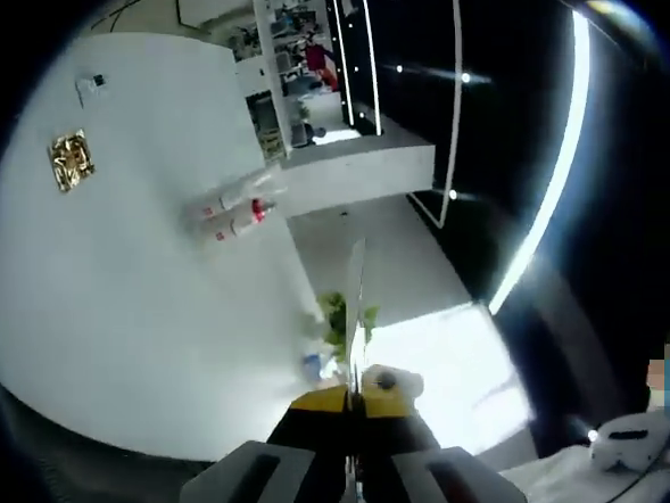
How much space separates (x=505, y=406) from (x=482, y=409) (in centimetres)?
30.0

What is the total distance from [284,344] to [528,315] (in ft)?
8.694

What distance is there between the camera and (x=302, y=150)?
295.2 centimetres

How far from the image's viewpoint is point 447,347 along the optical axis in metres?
2.300

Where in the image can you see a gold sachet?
[69, 161]

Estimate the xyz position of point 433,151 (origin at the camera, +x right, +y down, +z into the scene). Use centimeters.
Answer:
(122.4, -131.0, 271.8)

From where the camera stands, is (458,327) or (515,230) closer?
(515,230)

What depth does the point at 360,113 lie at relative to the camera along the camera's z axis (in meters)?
5.271

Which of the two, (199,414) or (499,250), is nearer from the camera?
(199,414)

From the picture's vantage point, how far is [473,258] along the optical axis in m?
2.966

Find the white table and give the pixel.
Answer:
(131, 301)

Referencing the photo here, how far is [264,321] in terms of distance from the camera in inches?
25.14

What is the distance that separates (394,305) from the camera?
8.966 ft

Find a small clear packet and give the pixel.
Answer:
(92,84)

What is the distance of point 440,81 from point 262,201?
3.526 metres

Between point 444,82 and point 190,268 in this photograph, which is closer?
point 190,268

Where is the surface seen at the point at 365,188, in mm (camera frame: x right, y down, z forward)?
(377, -805, 2974)

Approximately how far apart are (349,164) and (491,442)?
11.555 ft

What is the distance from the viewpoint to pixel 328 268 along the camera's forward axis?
10.372ft

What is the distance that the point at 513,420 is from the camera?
1562 millimetres
